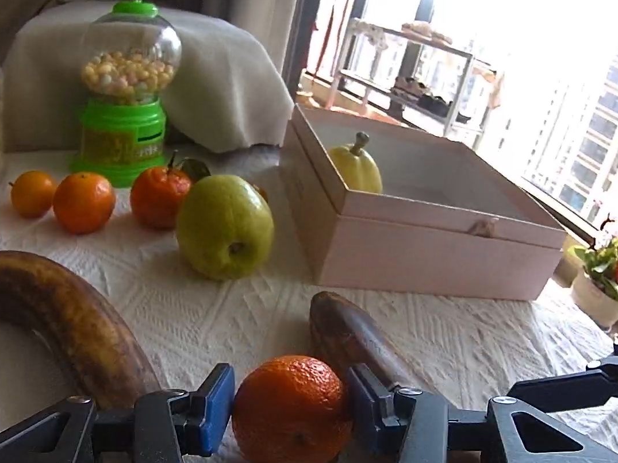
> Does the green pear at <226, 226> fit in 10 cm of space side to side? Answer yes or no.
yes
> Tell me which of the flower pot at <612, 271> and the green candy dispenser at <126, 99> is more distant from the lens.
The flower pot.
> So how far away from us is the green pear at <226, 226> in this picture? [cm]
22.5 cm from the camera.
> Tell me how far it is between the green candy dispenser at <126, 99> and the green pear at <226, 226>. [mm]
About 161 mm, straight-line.
